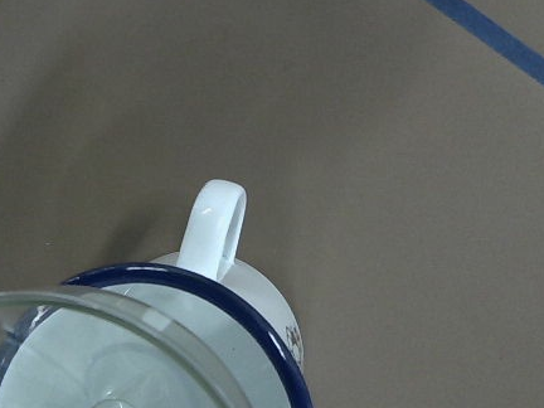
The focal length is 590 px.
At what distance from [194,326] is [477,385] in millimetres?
151

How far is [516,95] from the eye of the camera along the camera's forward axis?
0.265m

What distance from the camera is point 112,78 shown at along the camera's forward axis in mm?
278

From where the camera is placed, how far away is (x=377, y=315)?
273mm

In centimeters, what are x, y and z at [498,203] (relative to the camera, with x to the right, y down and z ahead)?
(9.9, 0.0, 26.7)

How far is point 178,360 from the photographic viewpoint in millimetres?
174

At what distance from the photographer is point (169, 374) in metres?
0.176

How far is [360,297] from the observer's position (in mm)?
273

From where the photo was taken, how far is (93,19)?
0.277 meters

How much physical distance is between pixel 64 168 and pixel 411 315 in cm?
17.8

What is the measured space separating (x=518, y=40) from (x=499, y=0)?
20 millimetres

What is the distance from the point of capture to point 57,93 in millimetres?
280

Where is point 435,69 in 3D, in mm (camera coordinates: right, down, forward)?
(73, -60, 267)

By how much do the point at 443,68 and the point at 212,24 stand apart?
10.8cm

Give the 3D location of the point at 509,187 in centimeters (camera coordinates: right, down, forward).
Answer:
(10.4, -0.8, 26.7)

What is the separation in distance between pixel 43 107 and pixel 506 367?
247mm

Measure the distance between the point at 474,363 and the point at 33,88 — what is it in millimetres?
244

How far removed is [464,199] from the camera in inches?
10.57
